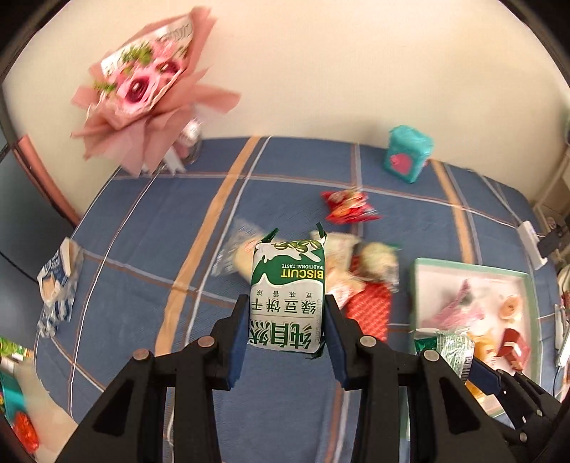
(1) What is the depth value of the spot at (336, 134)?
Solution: Around 43 cm.
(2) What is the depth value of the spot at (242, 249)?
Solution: Around 25 cm.
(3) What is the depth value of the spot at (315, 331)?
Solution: Around 10 cm.
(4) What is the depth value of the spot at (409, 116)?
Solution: Around 35 cm.
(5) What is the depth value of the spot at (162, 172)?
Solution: Around 43 cm.
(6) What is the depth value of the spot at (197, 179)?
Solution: Around 40 cm.
